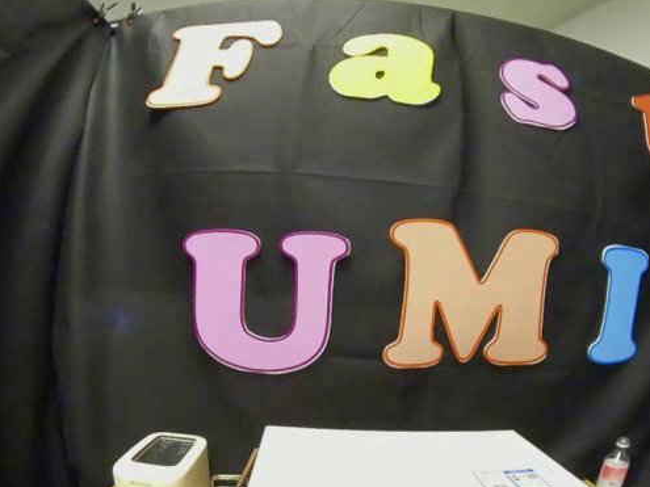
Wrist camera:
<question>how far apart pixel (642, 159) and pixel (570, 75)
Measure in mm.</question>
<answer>That's roughly 289mm.</answer>
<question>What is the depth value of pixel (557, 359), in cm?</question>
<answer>71cm from the camera.</answer>
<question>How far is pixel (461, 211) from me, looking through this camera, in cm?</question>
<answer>I'd estimate 76cm.</answer>
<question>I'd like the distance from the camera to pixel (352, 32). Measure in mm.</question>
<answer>832mm.</answer>
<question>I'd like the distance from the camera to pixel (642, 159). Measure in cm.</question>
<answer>Pixel (642, 159) sits about 81cm away.</answer>
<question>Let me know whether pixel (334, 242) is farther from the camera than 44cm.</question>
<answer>yes</answer>
